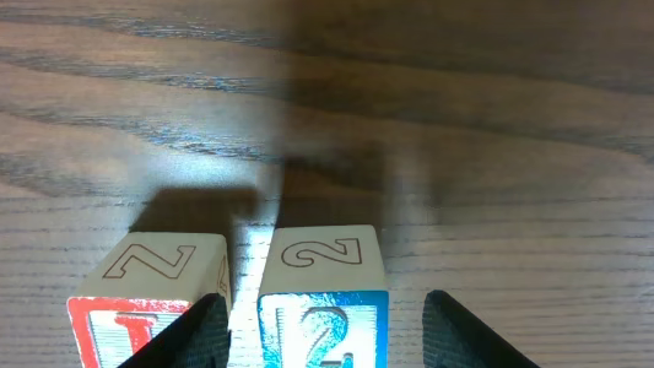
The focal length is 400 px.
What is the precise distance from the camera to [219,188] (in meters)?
0.111

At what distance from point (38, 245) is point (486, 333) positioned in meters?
0.125

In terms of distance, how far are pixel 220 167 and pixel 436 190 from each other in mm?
60

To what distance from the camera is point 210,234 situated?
115mm

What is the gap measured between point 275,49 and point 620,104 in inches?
3.53

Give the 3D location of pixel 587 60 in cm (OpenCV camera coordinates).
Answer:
(6.5, -3.1, 9.9)

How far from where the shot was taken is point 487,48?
9.8 centimetres

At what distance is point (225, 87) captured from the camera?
10.1 cm

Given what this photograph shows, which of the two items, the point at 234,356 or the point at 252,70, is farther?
the point at 234,356

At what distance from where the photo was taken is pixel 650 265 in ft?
0.397

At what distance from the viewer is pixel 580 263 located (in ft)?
0.396

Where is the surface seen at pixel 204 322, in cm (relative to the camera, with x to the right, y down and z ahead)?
(-2.4, 2.7, 7.8)

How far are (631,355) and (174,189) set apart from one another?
0.156 metres

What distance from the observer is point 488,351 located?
0.213ft

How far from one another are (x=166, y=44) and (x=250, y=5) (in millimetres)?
23

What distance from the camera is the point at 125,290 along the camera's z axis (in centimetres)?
9.2

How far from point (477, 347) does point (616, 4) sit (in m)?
0.087

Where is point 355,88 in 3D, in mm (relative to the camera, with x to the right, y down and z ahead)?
(7, -24, 101)

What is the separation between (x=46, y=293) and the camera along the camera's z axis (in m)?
0.124

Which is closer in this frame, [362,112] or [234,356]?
[362,112]

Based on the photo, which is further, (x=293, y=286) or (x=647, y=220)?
(x=647, y=220)
